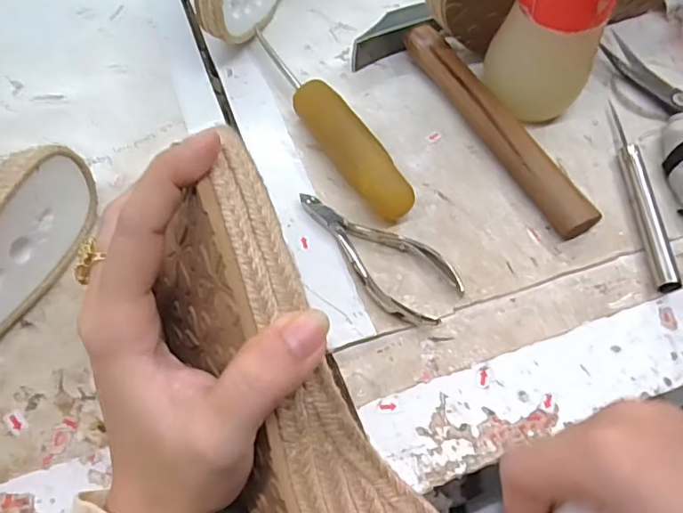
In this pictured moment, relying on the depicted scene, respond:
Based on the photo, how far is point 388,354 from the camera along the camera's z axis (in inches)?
10.69

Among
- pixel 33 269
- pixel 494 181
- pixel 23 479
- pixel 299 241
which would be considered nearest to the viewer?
pixel 23 479

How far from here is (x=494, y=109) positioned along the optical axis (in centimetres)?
34.2

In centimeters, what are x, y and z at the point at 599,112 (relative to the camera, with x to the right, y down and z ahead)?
(17.6, -9.8, 37.3)

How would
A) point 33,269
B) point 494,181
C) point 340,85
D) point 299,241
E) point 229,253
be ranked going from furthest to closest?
point 340,85 > point 494,181 > point 299,241 > point 33,269 > point 229,253

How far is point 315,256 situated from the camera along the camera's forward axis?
0.981 feet

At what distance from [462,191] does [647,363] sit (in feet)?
0.446

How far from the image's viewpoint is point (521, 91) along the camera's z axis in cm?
34.4

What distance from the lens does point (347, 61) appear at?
0.385 meters

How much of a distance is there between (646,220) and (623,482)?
0.198m

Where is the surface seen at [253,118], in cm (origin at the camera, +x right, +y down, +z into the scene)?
(-5.6, -8.9, 35.0)

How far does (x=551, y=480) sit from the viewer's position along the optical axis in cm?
18.3

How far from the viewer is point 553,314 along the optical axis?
0.955ft

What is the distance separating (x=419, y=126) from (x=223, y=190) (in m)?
0.201

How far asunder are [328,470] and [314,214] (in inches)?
5.81

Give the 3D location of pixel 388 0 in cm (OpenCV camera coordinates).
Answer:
(3.6, -19.9, 42.5)

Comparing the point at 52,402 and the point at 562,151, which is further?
the point at 562,151

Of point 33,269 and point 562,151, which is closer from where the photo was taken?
point 33,269

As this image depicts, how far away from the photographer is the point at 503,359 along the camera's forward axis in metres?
0.276

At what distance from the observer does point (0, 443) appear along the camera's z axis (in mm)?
236

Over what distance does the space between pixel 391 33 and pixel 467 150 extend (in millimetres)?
101

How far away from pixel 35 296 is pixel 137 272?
0.380 ft

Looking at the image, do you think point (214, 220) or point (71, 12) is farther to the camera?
point (71, 12)
